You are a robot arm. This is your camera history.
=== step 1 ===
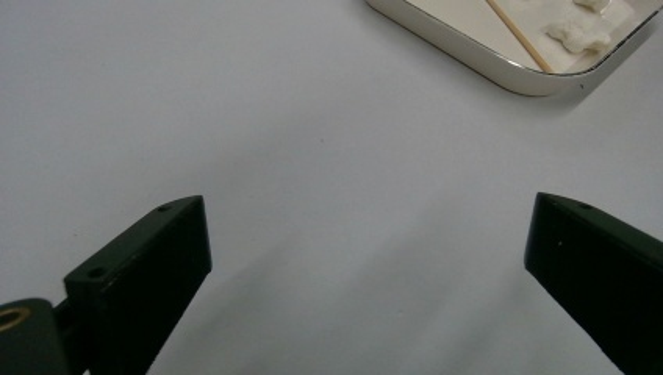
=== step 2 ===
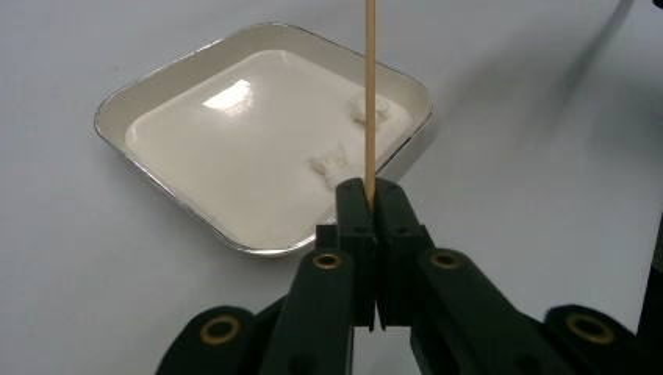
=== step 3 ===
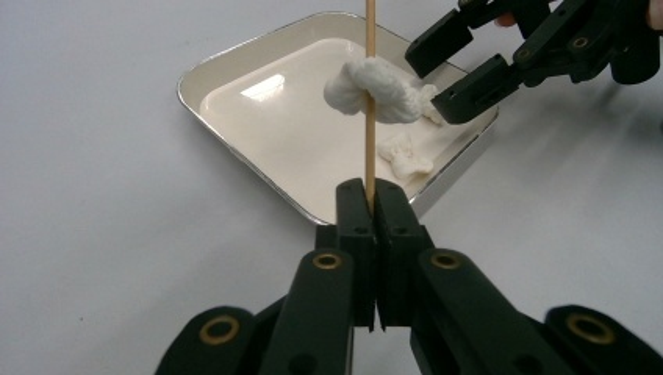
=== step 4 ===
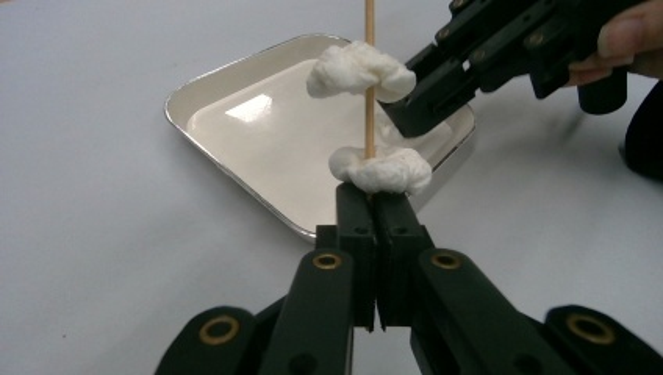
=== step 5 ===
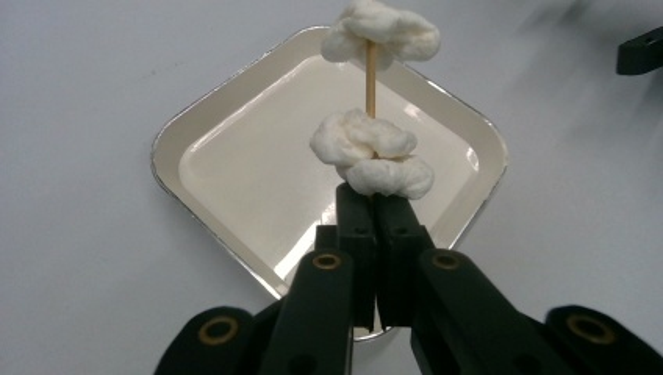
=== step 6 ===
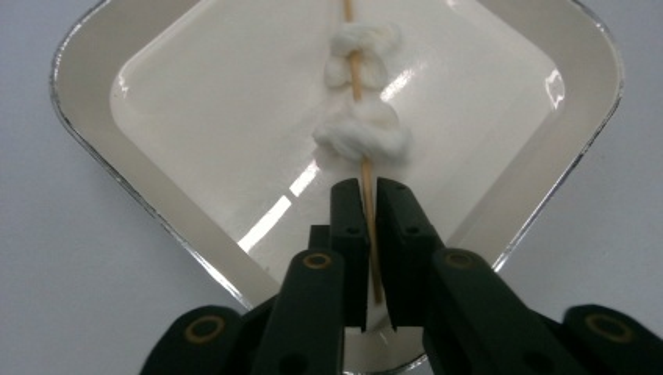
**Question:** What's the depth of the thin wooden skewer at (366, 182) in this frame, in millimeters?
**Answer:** It's 100 mm away.

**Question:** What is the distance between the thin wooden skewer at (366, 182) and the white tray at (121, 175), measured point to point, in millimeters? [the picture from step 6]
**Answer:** Straight line: 71 mm.

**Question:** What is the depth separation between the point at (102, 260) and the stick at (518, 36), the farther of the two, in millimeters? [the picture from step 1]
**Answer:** Just about 133 mm.

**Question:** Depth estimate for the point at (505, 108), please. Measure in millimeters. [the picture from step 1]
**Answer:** I'd estimate 165 mm.

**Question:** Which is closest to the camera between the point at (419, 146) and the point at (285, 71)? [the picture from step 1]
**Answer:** The point at (419, 146).

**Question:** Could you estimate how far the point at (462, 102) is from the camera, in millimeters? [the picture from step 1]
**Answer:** Somewhere near 166 mm.

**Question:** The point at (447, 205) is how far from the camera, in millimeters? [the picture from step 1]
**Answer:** Roughly 134 mm.

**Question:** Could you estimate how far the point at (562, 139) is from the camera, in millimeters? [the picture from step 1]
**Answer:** 155 mm or so.

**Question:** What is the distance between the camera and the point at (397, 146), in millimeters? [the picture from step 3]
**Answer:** I'd estimate 180 mm.

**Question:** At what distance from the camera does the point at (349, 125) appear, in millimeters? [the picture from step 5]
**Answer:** I'd estimate 95 mm.

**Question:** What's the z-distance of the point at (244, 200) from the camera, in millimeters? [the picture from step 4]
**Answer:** 175 mm, roughly.

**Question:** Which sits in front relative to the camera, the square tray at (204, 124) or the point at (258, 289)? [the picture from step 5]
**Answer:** It's the point at (258, 289).

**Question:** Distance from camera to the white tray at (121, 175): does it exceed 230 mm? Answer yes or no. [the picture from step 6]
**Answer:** No

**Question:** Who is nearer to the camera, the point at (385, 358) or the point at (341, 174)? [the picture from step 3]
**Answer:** Going with the point at (385, 358).

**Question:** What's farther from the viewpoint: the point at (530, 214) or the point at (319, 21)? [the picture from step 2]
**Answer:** That would be the point at (319, 21).

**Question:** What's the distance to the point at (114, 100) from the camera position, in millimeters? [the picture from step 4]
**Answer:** 218 mm or so.

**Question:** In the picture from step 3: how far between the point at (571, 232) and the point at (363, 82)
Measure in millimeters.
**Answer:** My estimate is 145 mm.

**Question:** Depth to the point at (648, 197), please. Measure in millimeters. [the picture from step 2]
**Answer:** Somewhere near 182 mm.

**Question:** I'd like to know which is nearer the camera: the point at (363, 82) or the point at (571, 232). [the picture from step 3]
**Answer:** The point at (363, 82) is in front.

